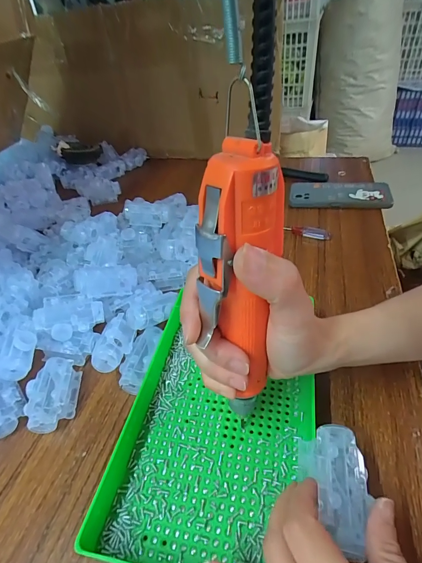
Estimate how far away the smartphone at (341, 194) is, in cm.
55.9
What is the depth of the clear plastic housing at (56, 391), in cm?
31.5
